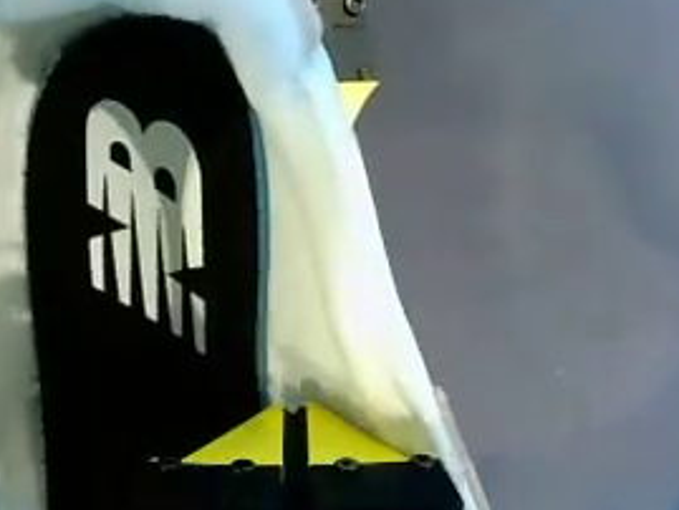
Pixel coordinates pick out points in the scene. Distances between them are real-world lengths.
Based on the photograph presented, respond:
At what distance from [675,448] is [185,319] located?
294 millimetres

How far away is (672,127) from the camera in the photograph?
0.236 metres

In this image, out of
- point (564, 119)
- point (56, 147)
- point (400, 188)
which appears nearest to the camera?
point (56, 147)

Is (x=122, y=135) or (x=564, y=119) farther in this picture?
(x=564, y=119)

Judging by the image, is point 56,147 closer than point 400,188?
Yes

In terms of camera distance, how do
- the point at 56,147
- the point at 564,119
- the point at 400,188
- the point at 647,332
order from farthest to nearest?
the point at 647,332 → the point at 564,119 → the point at 400,188 → the point at 56,147

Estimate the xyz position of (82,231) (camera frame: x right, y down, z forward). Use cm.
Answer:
(-5.8, -0.5, 11.1)

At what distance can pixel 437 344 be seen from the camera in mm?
191

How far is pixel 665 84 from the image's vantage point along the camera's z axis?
23.3 cm

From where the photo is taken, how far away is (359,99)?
123 mm

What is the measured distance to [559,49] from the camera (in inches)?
8.05

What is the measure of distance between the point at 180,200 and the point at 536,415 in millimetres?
174

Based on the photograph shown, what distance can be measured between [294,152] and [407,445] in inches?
2.47

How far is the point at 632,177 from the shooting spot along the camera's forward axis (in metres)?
0.225

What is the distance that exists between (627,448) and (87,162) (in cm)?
27.7

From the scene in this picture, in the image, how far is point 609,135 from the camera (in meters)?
0.218

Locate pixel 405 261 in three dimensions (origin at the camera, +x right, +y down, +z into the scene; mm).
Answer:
(23, 2, 184)

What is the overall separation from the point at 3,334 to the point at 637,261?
0.828 ft

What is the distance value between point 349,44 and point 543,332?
14.9 centimetres

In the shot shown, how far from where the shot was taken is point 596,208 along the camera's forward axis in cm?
21.6

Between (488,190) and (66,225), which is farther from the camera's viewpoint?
(488,190)

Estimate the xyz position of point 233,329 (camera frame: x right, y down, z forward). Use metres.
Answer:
(-0.025, 0.018, 0.124)

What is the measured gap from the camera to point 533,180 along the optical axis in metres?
0.202
